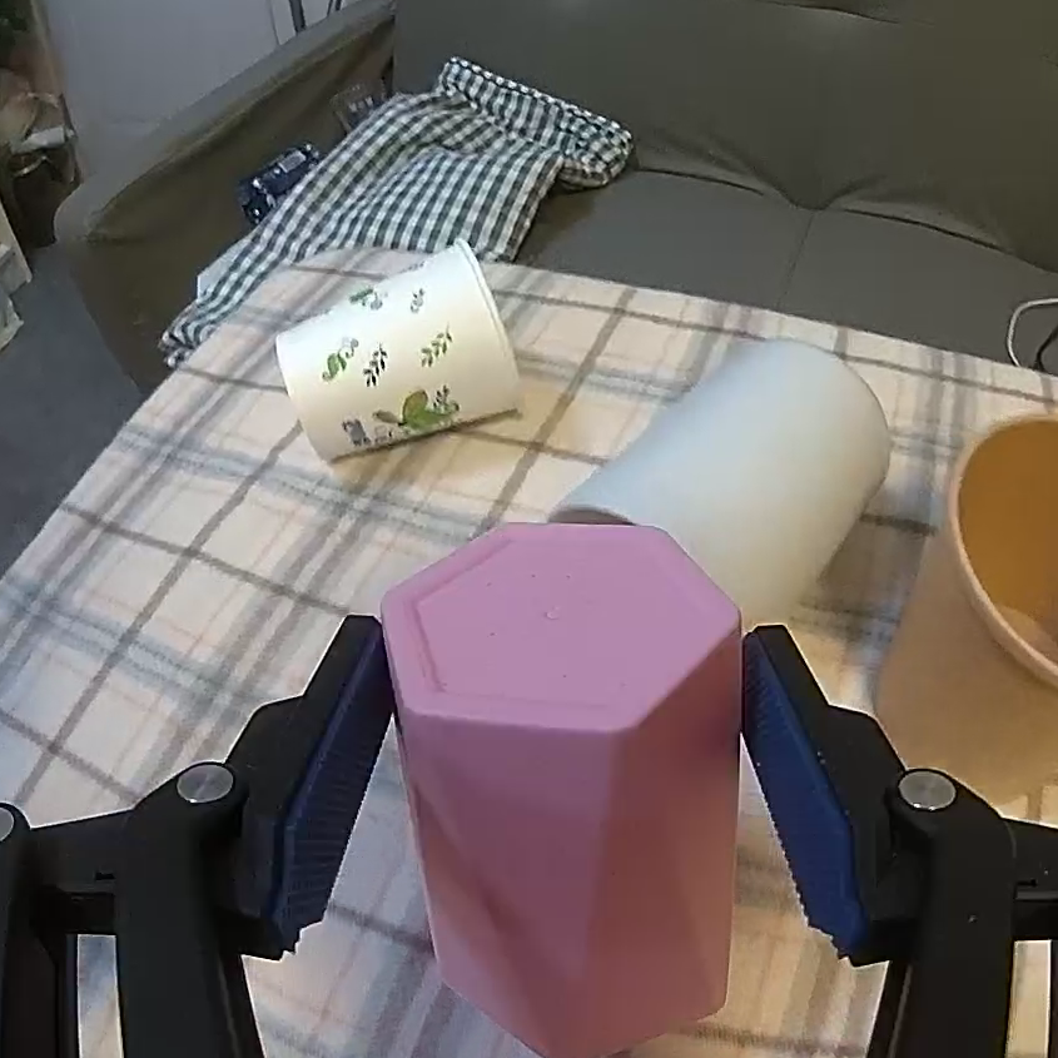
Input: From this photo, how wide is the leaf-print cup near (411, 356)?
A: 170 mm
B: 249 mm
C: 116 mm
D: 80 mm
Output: D: 80 mm
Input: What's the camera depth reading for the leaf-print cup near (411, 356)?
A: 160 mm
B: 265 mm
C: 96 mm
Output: B: 265 mm
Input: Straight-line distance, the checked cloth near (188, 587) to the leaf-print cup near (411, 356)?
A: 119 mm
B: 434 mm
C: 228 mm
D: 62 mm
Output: A: 119 mm
